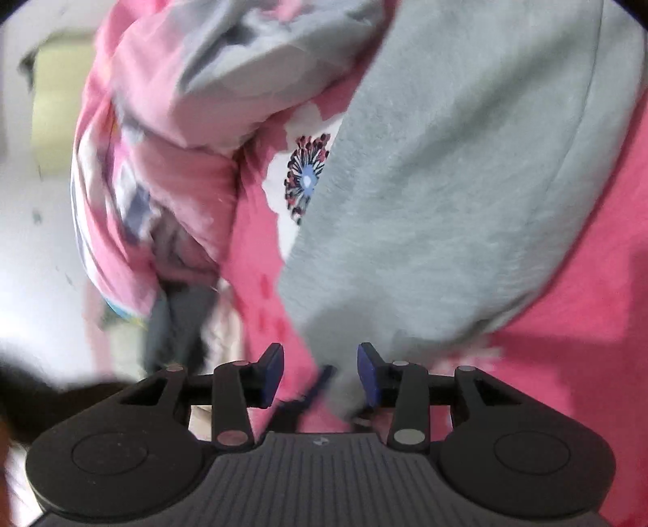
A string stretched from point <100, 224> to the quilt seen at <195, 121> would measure 18 in.
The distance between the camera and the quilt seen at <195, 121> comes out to 12 in.
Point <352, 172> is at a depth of 11 in.
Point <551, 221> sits 5 in from the camera.
